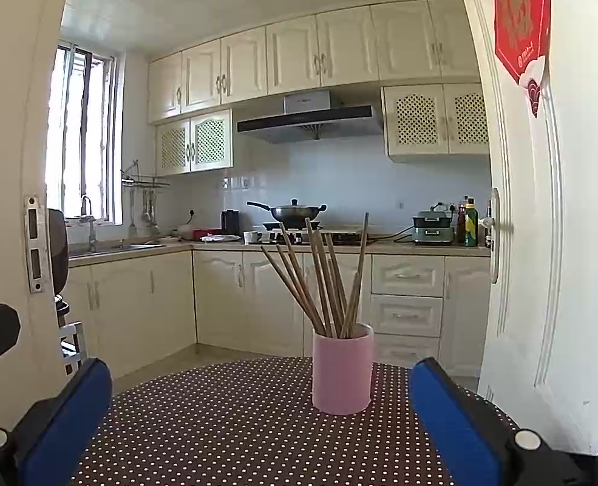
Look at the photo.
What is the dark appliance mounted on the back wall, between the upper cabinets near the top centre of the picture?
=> A range hood
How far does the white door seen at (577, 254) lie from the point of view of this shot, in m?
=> 0.46
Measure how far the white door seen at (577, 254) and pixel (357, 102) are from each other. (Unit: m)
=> 2.16
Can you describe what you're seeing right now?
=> A pink holder full of thin wooden sticks stands on a dark polka-dot table, with a kitchen of cream cabinets seen through a doorway behind it.
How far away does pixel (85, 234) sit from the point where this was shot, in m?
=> 2.19
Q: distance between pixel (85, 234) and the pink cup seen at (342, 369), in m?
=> 2.28
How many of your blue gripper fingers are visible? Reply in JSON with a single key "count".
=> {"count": 2}
